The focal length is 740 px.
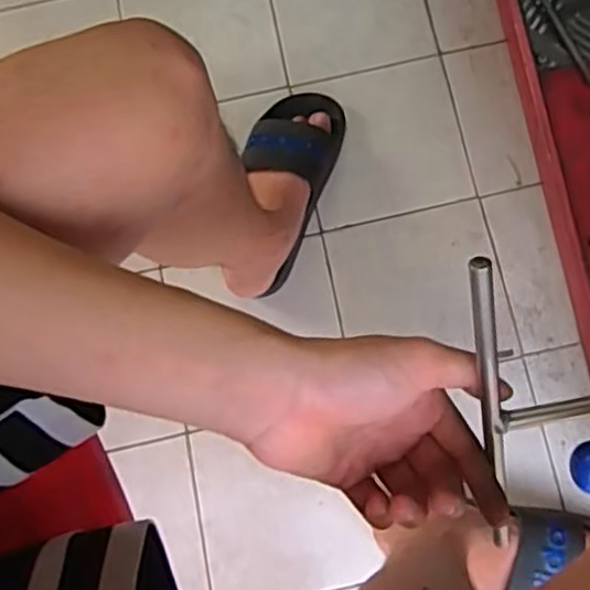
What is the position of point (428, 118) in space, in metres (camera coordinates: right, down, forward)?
(0.173, -0.229, 0.935)

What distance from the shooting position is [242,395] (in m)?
0.335

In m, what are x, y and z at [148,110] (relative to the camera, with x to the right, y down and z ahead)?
(-0.074, -0.095, 0.386)

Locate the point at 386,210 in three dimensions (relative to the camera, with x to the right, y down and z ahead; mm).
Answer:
(114, -106, 905)

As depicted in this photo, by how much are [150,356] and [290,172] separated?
0.562 meters

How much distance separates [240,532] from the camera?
2.832 feet

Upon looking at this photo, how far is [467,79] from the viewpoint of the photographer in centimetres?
93.1

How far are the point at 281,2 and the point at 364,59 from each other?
0.146 meters

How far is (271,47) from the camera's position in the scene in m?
0.975

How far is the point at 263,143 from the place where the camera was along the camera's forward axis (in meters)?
0.885

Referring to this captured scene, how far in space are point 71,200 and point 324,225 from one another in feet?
1.809

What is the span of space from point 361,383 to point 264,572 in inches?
23.08

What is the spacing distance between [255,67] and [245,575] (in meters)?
0.615

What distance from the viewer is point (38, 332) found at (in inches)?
13.04

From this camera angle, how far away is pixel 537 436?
0.818 metres

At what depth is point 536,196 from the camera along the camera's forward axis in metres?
0.880

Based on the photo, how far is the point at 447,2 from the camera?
0.930 metres

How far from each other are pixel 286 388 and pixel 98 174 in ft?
0.488
